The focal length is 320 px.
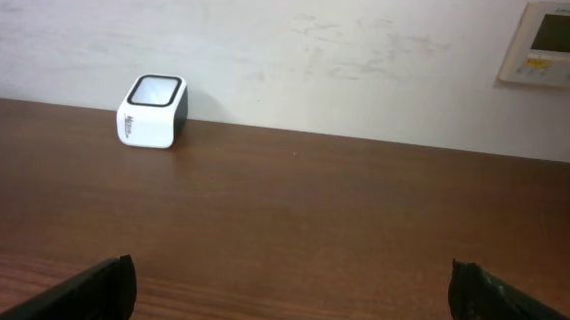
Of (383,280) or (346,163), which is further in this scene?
(346,163)

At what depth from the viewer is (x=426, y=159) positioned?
22.58 inches

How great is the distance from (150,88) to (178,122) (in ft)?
0.236

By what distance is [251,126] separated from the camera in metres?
0.640

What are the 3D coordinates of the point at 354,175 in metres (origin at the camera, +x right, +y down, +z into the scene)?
(0.109, 0.024, 0.504)

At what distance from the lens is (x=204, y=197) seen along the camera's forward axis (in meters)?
0.418

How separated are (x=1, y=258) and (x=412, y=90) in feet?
2.026

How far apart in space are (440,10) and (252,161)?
15.48 inches

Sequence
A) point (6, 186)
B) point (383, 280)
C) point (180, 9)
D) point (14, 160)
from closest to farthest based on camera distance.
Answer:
point (383, 280) → point (6, 186) → point (14, 160) → point (180, 9)

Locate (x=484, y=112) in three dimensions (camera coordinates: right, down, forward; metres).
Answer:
(0.371, -0.088, 0.588)

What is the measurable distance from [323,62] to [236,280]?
0.411 m

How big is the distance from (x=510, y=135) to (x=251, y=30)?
524 millimetres

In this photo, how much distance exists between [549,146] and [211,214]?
64.4 cm

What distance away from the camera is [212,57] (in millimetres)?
584

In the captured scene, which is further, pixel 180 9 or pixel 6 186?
pixel 180 9

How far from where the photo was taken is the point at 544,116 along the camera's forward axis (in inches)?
22.90

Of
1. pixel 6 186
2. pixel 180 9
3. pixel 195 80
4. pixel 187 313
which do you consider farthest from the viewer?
pixel 195 80

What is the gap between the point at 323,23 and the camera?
541 mm

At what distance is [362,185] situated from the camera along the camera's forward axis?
47.9cm

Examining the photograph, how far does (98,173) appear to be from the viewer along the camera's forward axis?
1.458 feet

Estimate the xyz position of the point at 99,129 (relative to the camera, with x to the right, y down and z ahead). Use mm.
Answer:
(-332, -55, 567)

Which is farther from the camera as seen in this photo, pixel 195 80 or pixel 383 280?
pixel 195 80

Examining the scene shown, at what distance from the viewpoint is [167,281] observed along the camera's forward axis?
11.66 inches
